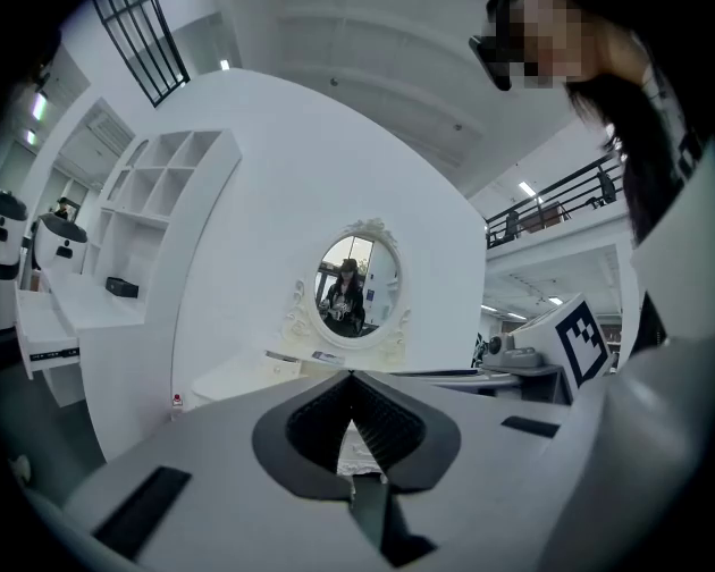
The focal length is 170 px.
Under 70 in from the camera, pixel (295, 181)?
Yes.
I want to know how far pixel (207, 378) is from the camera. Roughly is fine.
16 in.
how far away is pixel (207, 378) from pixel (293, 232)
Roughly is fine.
31 in.
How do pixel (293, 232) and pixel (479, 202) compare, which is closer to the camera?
Pixel (293, 232).
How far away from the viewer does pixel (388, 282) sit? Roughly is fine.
37 in.
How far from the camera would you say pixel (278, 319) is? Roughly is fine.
33 in.
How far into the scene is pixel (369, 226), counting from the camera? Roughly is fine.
35 in.
